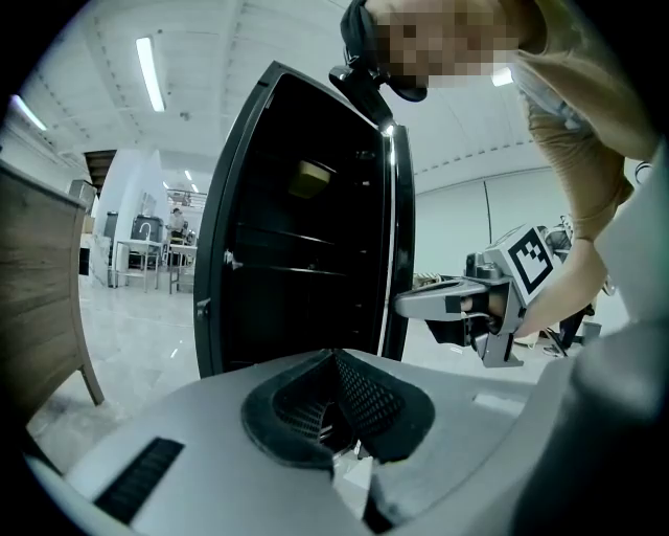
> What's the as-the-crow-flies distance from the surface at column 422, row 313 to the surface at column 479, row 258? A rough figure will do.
Roughly 0.1 m
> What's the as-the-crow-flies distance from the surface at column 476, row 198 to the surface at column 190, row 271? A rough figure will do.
Roughly 5.4 m
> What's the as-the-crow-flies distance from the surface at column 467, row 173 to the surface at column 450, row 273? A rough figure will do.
Roughly 2.0 m
